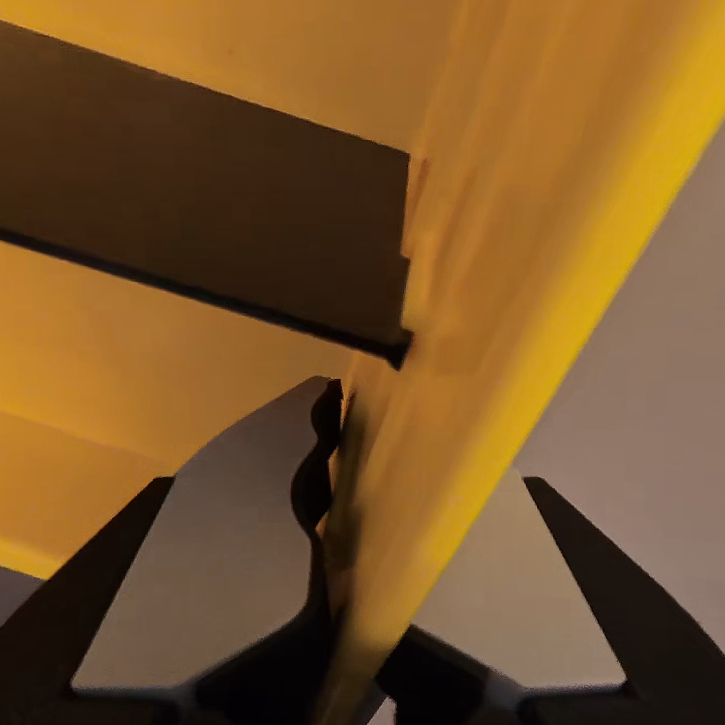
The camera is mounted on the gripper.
3D dist the surface at <538, 636> to the surface at <239, 723> = 4 cm.
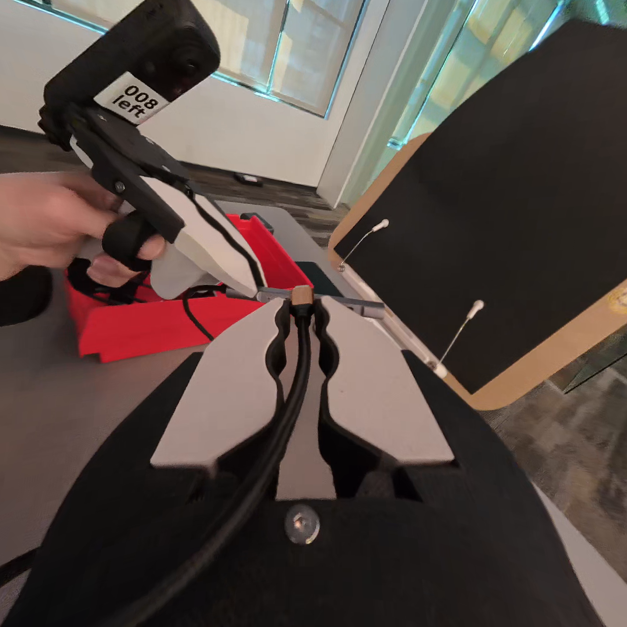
3D dist the surface at <574, 469> to the surface at <562, 262> = 203 cm.
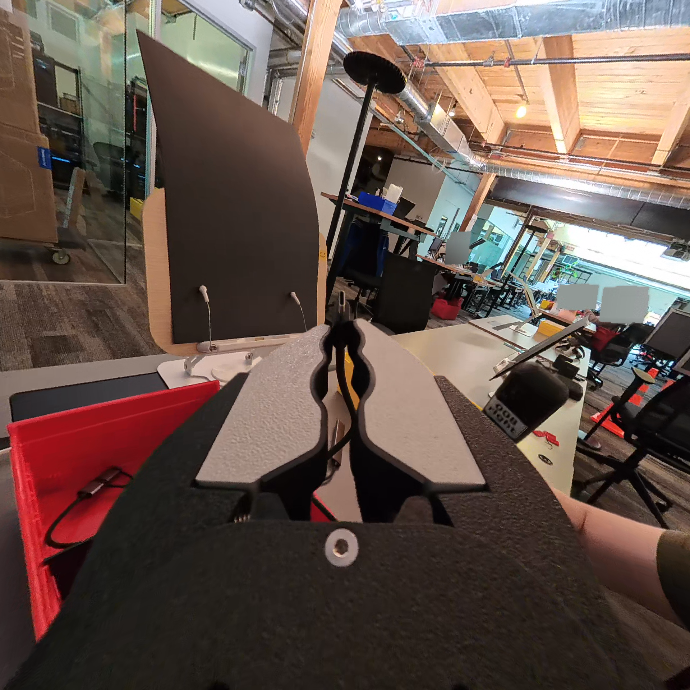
3D dist the surface at <397, 40> to the surface at <645, 436> = 365 cm.
